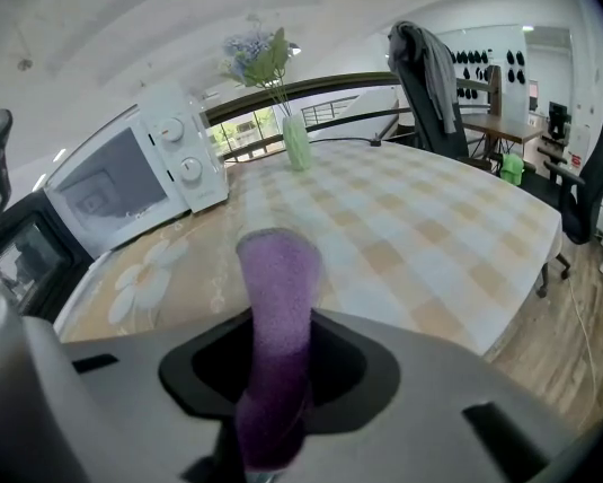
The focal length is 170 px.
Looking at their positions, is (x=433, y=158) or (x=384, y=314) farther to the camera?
(x=433, y=158)

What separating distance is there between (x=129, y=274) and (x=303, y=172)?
1.328ft

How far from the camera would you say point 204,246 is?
0.724 feet

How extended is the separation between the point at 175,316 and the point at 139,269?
0.546 feet

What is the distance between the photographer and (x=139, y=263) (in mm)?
225

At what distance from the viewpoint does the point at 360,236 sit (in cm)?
17.6

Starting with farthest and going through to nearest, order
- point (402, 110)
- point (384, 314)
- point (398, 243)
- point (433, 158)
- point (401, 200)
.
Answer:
point (402, 110) → point (433, 158) → point (401, 200) → point (398, 243) → point (384, 314)

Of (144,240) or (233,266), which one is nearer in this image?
(233,266)

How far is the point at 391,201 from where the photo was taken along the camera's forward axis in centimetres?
20.9

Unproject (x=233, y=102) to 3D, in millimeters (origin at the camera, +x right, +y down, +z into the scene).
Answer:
(-295, -633, 583)

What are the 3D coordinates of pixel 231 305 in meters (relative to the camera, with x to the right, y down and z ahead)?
(-0.062, 0.059, 0.142)

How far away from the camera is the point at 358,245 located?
0.545 ft

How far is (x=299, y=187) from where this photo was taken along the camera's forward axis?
301 millimetres

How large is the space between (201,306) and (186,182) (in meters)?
0.231

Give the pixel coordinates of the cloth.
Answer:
(276, 314)

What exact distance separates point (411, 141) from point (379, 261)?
133.9cm

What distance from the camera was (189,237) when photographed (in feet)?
0.822

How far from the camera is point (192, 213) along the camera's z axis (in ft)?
1.068
